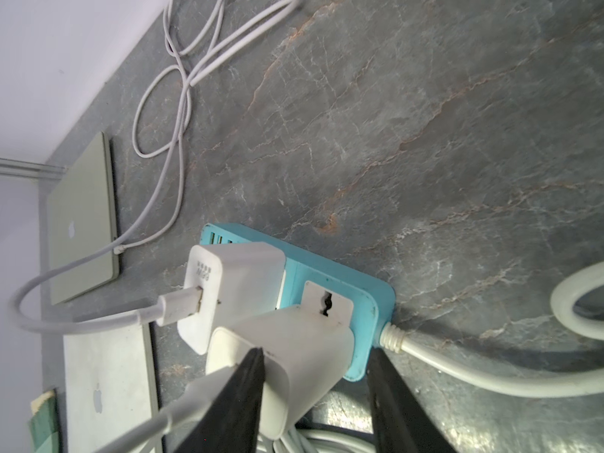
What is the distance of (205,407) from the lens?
89mm

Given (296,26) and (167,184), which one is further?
(167,184)

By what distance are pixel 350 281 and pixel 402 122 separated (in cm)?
9.6

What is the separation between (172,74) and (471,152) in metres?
0.327

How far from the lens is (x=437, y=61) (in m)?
0.142

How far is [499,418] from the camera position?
12.6 centimetres

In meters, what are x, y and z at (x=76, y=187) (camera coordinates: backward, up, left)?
(-0.449, 0.063, 0.382)

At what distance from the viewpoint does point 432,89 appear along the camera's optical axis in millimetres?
143

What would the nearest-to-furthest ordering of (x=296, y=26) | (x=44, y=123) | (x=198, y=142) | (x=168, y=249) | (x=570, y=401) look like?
1. (x=570, y=401)
2. (x=296, y=26)
3. (x=198, y=142)
4. (x=168, y=249)
5. (x=44, y=123)

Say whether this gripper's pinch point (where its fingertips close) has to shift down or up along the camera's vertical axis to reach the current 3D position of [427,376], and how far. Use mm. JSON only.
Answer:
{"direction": "down", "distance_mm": 32}

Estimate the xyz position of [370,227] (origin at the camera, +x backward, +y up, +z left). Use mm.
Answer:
(-165, 0, -45)

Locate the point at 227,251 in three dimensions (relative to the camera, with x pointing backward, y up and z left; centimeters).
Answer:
(-13.9, -1.2, 4.0)

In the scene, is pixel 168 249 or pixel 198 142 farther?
pixel 168 249

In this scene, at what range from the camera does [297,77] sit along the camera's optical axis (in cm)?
19.9

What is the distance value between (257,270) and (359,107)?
0.120 meters

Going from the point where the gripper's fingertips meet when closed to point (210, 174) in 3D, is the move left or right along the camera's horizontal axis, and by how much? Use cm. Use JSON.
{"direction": "left", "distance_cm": 9.7}

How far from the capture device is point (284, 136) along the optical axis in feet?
0.676

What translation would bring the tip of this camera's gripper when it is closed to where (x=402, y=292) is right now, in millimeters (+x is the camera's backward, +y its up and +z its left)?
(-57, 11, -57)

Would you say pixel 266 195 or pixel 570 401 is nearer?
pixel 570 401

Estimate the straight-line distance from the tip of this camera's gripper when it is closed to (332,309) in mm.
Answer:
48

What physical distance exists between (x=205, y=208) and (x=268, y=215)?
0.086 meters

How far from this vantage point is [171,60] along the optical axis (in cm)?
30.7

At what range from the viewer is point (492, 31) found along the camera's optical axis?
127mm

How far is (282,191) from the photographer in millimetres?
207

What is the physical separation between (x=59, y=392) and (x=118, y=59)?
0.591 m

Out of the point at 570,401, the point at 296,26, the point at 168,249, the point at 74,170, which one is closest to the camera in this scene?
the point at 570,401

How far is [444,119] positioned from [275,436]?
0.534ft
